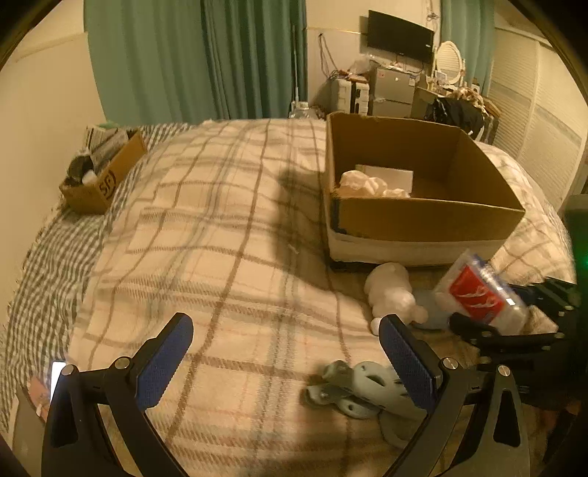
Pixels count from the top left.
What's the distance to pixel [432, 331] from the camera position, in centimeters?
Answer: 17.8
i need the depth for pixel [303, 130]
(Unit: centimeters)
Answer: 40.7
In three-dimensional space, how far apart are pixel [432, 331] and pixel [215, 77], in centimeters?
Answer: 238.1
